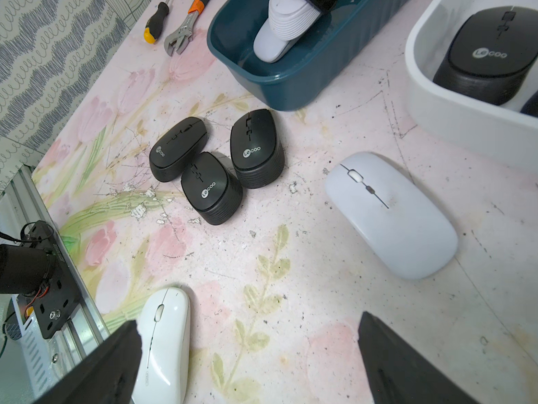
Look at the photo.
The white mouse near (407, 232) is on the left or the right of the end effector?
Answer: Hmm, right.
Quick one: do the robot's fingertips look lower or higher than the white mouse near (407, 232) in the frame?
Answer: In the frame, the robot's fingertips appear lower than the white mouse near (407, 232).
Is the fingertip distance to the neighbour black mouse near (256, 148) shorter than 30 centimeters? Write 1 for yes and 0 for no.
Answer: 1
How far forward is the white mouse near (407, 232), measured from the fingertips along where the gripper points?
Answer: About 8.6 centimeters along the axis.
